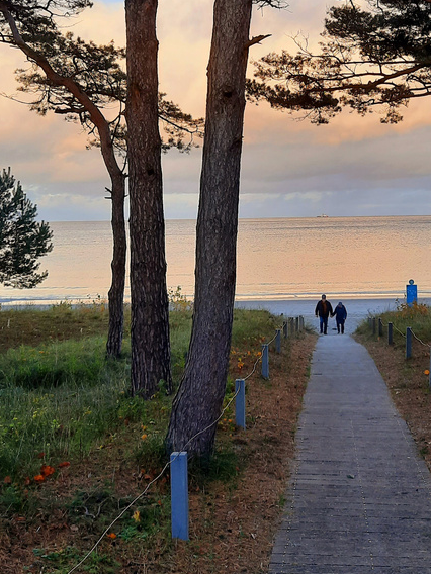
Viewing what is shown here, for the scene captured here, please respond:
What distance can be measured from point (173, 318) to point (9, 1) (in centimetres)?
1193

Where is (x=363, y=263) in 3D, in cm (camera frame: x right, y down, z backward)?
(1681, -269, -7369)

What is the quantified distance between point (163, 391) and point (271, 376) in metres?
3.90

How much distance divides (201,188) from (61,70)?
31.0ft

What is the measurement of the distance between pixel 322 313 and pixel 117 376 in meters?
15.8

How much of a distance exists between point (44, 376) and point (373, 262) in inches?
2580

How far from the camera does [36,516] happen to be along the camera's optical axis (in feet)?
17.5

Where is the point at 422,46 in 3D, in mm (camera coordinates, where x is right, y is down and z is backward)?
(4086, -4732, -12181)

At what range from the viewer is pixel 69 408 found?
8.69 metres

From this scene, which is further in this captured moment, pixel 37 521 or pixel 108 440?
pixel 108 440

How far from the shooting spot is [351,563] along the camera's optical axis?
5555mm

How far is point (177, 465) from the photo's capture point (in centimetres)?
534

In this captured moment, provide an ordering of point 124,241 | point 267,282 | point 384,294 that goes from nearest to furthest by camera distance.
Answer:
point 124,241
point 384,294
point 267,282

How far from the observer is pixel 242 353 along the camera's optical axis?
46.6 feet

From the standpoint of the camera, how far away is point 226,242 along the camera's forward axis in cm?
673

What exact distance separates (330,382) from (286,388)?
1.61m

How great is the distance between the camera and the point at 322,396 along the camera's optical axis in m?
12.0

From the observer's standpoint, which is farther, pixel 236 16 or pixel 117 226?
pixel 117 226

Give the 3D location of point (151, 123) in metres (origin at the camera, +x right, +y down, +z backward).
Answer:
(-0.93, -2.35, -9.36)

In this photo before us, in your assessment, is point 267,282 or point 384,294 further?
point 267,282

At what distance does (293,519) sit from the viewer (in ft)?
21.1

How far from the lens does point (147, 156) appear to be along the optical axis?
9385 mm

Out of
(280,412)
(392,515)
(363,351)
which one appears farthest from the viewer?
(363,351)
